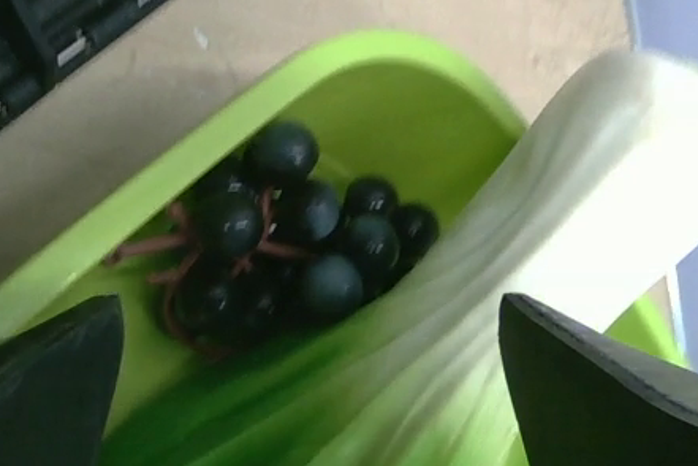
The gap from the gripper tips to the lime-green tray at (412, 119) is around 0.084 m.
